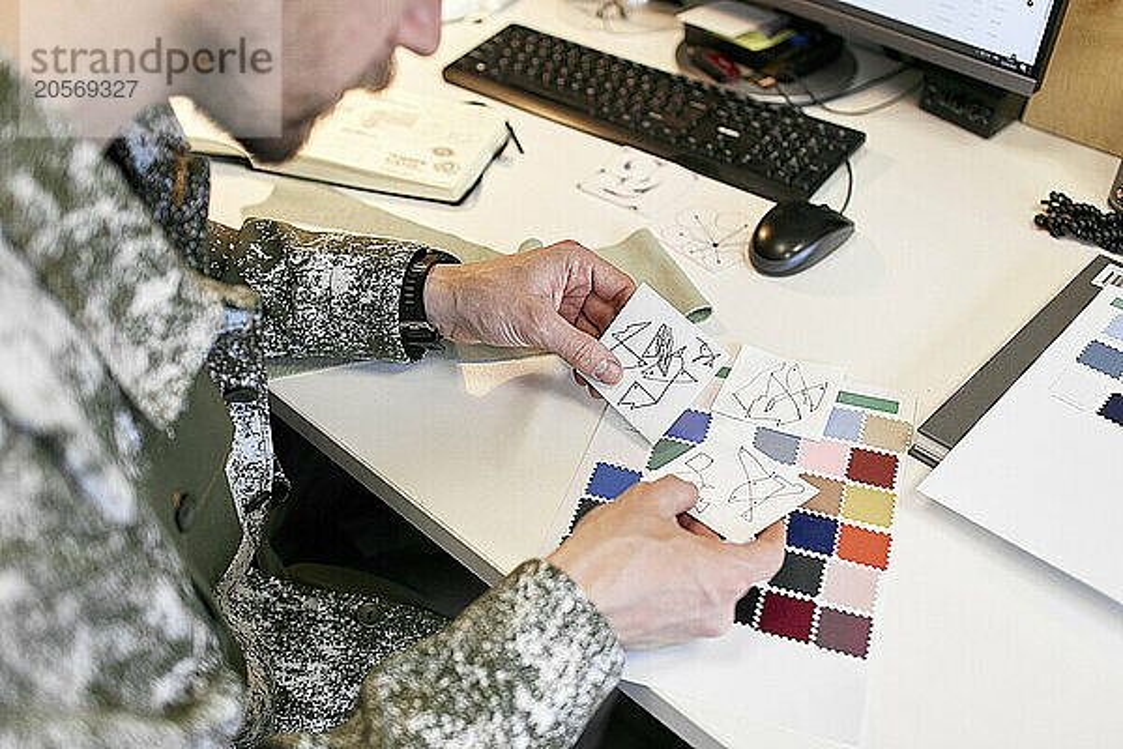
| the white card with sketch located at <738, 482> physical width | 3 in |
